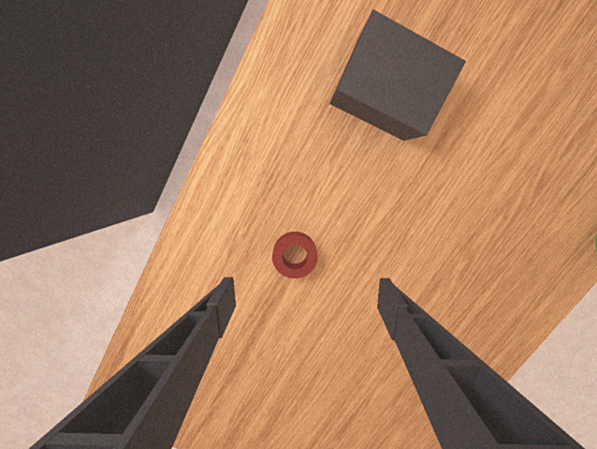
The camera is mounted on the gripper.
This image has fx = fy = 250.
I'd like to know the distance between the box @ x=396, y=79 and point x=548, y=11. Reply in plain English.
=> In the real scene, the box @ x=396, y=79 and point x=548, y=11 are separated by 0.209 meters, point to point.
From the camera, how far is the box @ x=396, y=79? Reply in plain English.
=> The box @ x=396, y=79 appears at a camera distance of 0.231 meters.
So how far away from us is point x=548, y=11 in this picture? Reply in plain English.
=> Point x=548, y=11 lies at roughly 0.269 meters from the camera.
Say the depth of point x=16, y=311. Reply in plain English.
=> The distance from the camera to point x=16, y=311 comes out to 1.216 meters.
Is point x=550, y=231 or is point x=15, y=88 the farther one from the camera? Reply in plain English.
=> When point x=550, y=231 and point x=15, y=88 are compared by camera distance, the farther is point x=15, y=88.
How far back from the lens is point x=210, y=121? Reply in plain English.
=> Seen from the camera, point x=210, y=121 lies at a depth of 1.036 meters.
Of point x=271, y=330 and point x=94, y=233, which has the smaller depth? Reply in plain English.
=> Of point x=94, y=233 and point x=271, y=330, the one nearer the lens is point x=271, y=330.
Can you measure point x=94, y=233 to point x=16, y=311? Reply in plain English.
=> The estimated distance from point x=16, y=311 to point x=94, y=233 is 0.602 meters.
